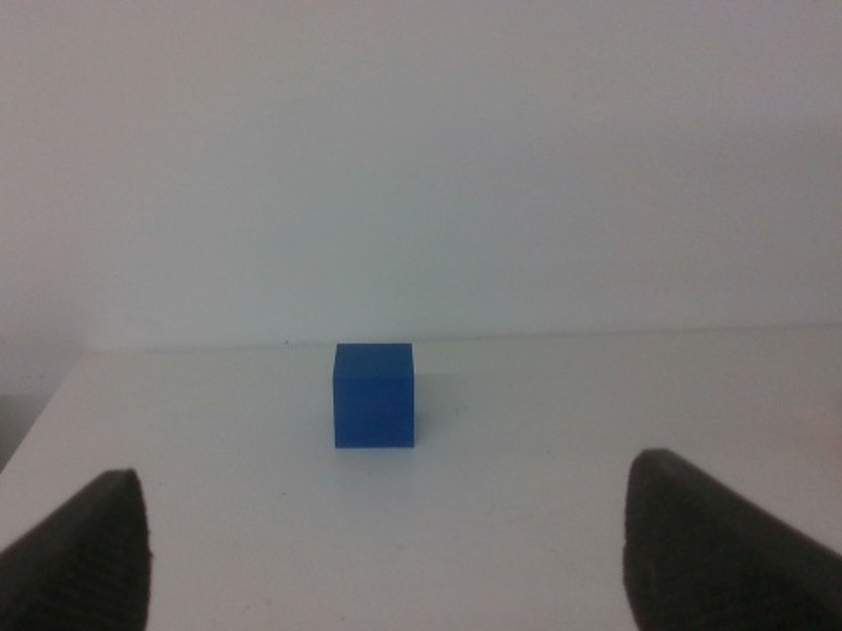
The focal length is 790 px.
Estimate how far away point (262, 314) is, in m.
0.64
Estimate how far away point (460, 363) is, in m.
0.61
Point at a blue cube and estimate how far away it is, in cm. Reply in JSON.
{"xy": [372, 375], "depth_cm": 48.1}
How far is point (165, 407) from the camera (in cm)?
56.9
